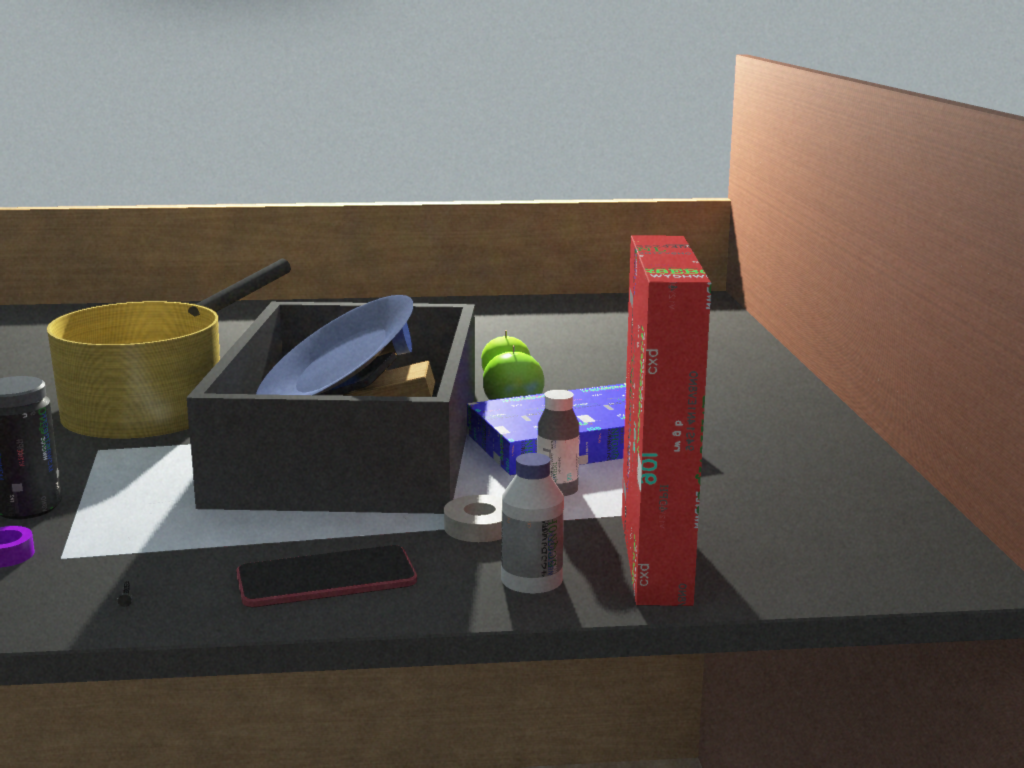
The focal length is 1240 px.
Q: What is the distance between the camera and the phone at (324,575)?
(A) 0.53 metres
(B) 0.76 metres
(C) 1.61 metres
(D) 1.11 metres
A: (D) 1.11 metres
Q: I need to know if the bottle at (532,527) is closer than 2 metres to the camera.
(A) Yes
(B) No
A: (A) Yes
Q: Who's closer to the camera, the spot at pixel (367,346) or the spot at pixel (319,237)?
(A) the spot at pixel (367,346)
(B) the spot at pixel (319,237)
A: (A) the spot at pixel (367,346)
Q: What is the distance between the camera and the spot at pixel (303,349)?
(A) 2.57 metres
(B) 0.44 metres
(C) 0.80 metres
(D) 1.43 metres
A: (D) 1.43 metres
Q: What's the camera's distance to the spot at pixel (661,482)?
(A) 1.04 metres
(B) 2.18 metres
A: (A) 1.04 metres
Q: Depth to the spot at pixel (155,408), please.
(A) 1.46 metres
(B) 2.76 metres
(C) 5.23 metres
A: (A) 1.46 metres
Q: is the camera less than 3 metres away from the spot at pixel (141,429)
(A) No
(B) Yes
A: (B) Yes
